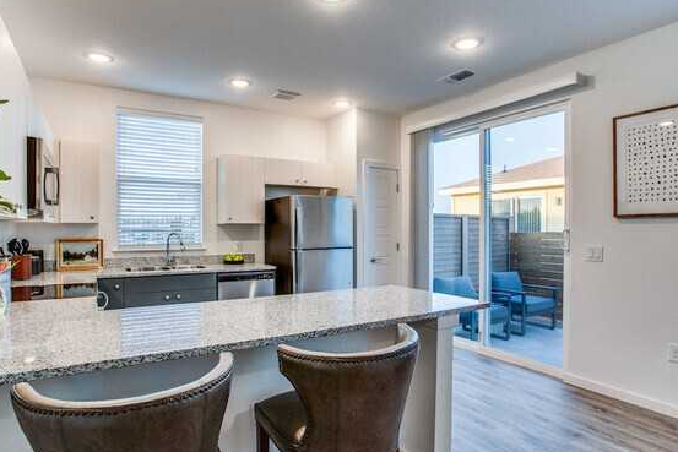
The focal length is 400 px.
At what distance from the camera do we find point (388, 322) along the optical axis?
163 centimetres

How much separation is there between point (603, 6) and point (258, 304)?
278 centimetres

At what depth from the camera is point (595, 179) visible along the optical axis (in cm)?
321

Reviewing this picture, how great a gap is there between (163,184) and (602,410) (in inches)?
169

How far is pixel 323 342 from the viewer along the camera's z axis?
1.85m

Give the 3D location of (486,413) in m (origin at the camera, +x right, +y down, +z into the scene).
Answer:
(1.00, 1.27, 2.72)

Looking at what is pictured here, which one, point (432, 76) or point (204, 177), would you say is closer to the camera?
point (432, 76)

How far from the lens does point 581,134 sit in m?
3.29

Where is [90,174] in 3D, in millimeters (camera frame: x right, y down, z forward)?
(-2266, -466, 3646)

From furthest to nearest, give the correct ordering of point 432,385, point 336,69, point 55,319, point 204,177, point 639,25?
point 204,177 → point 336,69 → point 639,25 → point 432,385 → point 55,319

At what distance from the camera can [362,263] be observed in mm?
4641

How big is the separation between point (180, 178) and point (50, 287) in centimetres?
176

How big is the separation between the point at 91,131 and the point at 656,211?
15.6 ft

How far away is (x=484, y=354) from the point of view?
4.05 m

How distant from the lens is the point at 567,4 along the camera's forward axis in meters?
2.55

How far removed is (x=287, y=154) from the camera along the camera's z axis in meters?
4.90

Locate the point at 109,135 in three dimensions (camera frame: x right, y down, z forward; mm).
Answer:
(-2256, -889, 3951)

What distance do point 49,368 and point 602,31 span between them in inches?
144

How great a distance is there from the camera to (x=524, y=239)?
3.81 metres

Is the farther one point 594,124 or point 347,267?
point 347,267

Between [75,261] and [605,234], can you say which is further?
[75,261]

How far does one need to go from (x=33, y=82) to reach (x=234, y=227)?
2245 millimetres

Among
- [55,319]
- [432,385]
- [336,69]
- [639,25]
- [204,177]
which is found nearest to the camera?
[55,319]
